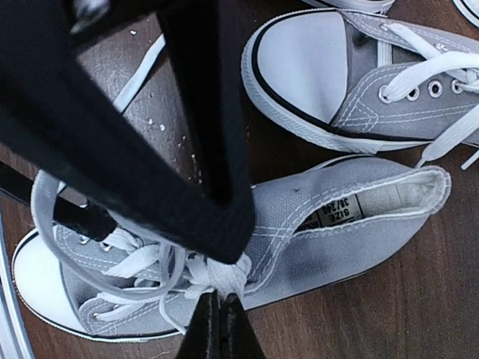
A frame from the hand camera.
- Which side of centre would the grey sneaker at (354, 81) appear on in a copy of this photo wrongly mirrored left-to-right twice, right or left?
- right
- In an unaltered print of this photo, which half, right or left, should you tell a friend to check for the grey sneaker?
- right
